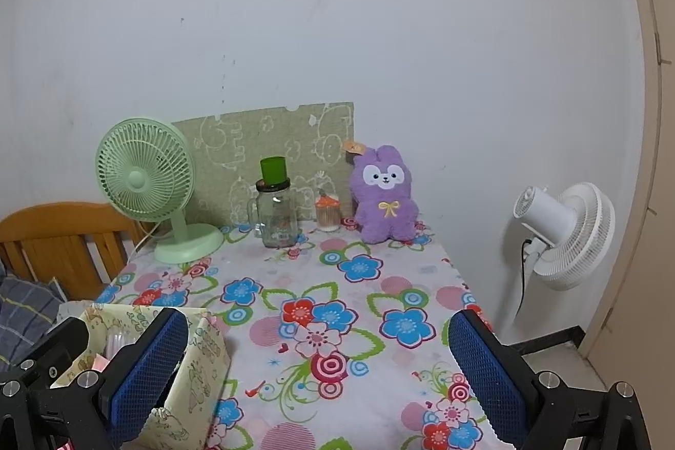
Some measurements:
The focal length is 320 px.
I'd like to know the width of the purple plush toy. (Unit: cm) 11.9
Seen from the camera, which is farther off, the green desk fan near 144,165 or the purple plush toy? purple plush toy
